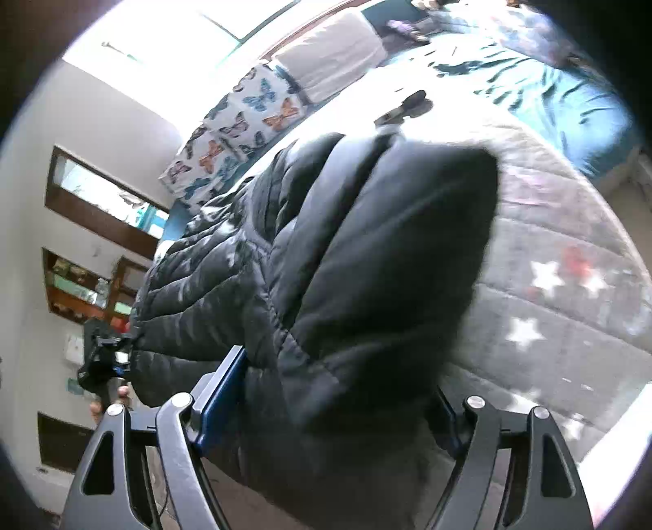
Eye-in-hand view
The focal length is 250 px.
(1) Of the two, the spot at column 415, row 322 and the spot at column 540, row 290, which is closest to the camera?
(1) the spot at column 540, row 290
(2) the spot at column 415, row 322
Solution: 2
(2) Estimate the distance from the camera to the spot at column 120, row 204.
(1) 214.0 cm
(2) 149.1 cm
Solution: 1
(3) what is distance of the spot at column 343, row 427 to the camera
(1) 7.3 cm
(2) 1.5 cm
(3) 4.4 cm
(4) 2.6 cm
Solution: 1
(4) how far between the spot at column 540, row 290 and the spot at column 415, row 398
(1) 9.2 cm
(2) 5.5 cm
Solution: 1
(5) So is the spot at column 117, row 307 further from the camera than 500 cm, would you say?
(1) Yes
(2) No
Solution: 2
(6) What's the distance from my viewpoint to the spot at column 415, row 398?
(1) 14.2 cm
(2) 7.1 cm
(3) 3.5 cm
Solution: 2
